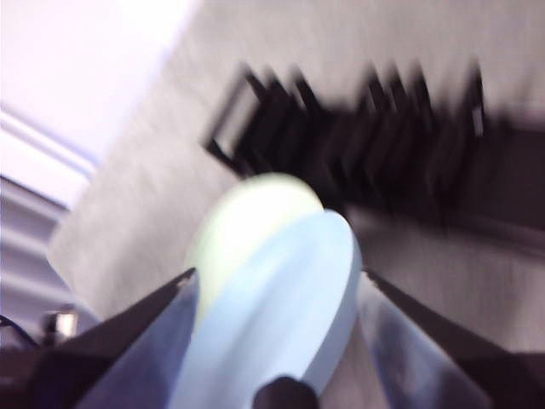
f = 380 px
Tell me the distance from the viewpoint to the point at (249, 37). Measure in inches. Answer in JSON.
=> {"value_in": 27.7}
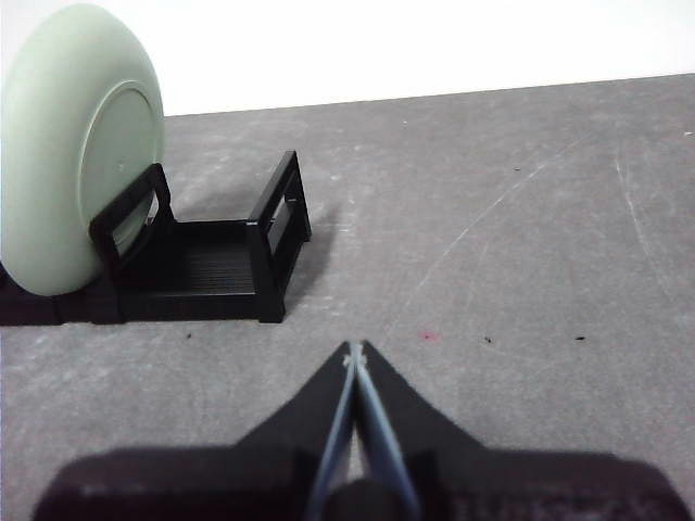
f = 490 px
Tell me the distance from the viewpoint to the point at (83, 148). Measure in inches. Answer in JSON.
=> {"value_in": 11.4}
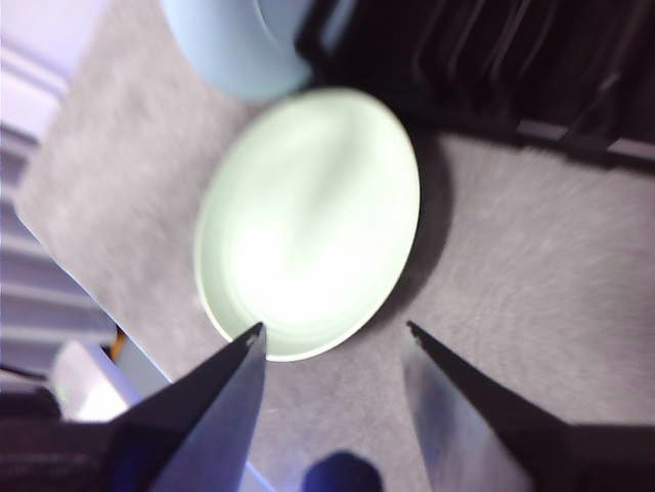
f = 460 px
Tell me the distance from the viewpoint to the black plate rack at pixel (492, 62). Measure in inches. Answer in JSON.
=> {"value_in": 8.9}
